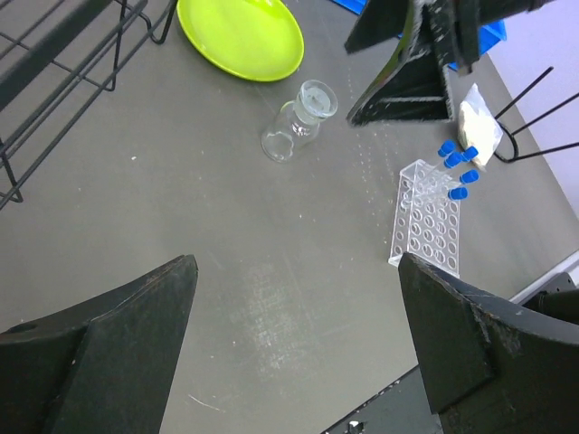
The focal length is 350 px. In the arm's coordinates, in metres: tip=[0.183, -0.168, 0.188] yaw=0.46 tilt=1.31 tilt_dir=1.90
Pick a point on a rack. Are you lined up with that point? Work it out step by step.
Rack: at (39, 58)
Going straight down, the gripper lands at: (204, 315)
Error right in the picture ≈ -0.119 m
Error up in the picture ≈ 0.090 m
Picture right, in the arm's axes = (cos(yaw), sin(yaw)) = (cos(0.46), sin(0.46)) = (0.896, 0.444)
Picture up, in the arm's axes = (-sin(yaw), cos(yaw)) = (-0.444, 0.896)
Move = error right × picture right + error up × picture up = -0.119 × (0.896, 0.444) + 0.090 × (-0.444, 0.896) = (-0.147, 0.028) m
Target = tip + move = (0.183, -0.168) + (-0.147, 0.028) = (0.036, -0.140) m
Length of the move = √((-0.147)² + 0.028²) = 0.150 m
Lined up (within 0.02 m)? 0.150 ≥ 0.02, so no
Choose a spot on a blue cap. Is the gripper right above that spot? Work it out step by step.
Blue cap: at (449, 145)
Going straight down, the gripper lands at: (204, 315)
Error right in the picture ≈ 0.227 m
Error up in the picture ≈ 0.184 m
Picture right, in the arm's axes = (cos(yaw), sin(yaw)) = (cos(0.46), sin(0.46)) = (0.896, 0.444)
Picture up, in the arm's axes = (-sin(yaw), cos(yaw)) = (-0.444, 0.896)
Move = error right × picture right + error up × picture up = 0.227 × (0.896, 0.444) + 0.184 × (-0.444, 0.896) = (0.122, 0.266) m
Target = tip + move = (0.183, -0.168) + (0.122, 0.266) = (0.305, 0.098) m
Length of the move = √(0.122² + 0.266²) = 0.293 m
Lined up (within 0.02 m)? 0.293 ≥ 0.02, so no
